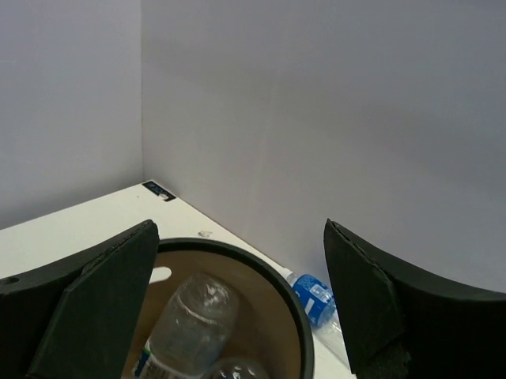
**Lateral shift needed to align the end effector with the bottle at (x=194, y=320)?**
4.7 cm to the left to line up with the bottle at (x=194, y=320).

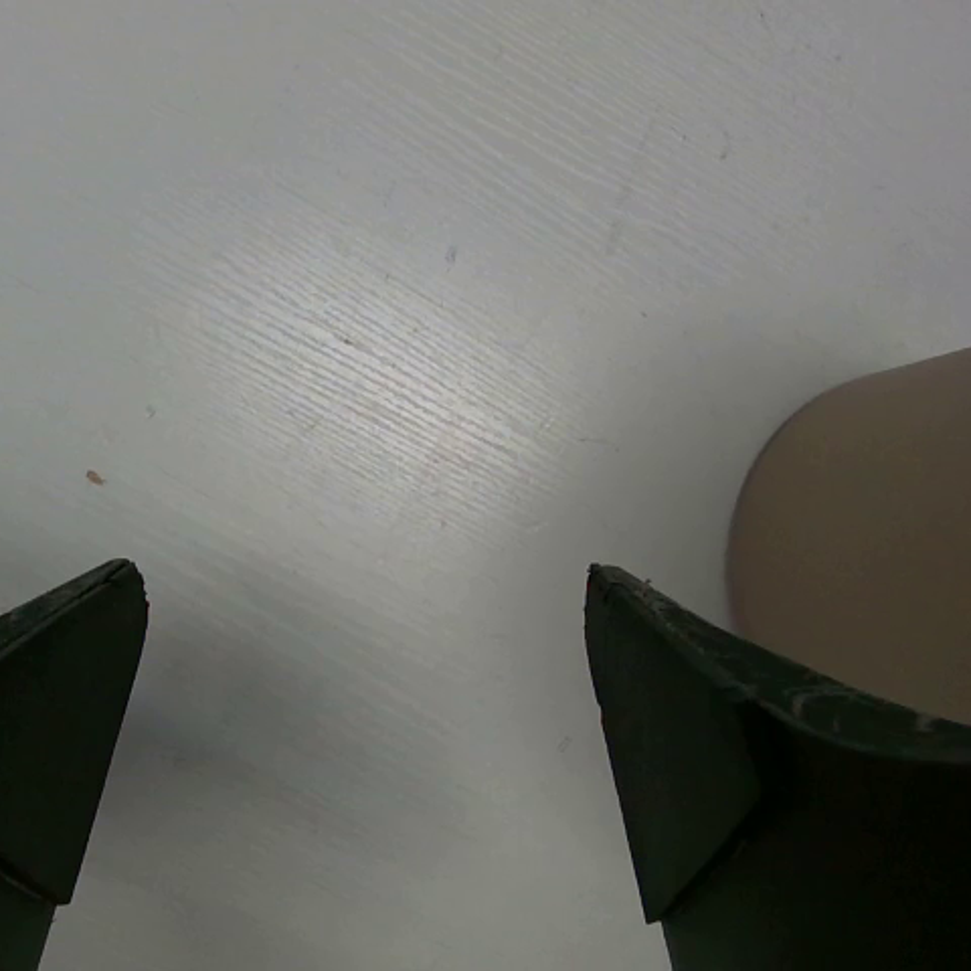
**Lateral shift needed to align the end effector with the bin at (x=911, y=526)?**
15.0 cm to the right to line up with the bin at (x=911, y=526).

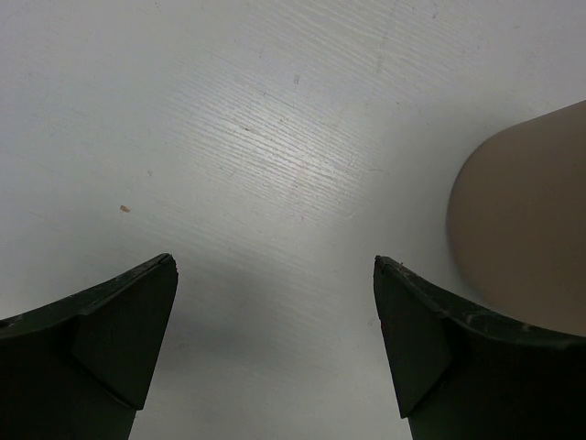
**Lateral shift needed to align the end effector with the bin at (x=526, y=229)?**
14.0 cm to the right to line up with the bin at (x=526, y=229).

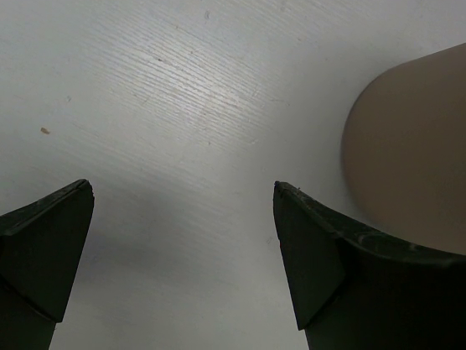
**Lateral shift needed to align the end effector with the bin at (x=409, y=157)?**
14.0 cm to the right to line up with the bin at (x=409, y=157).

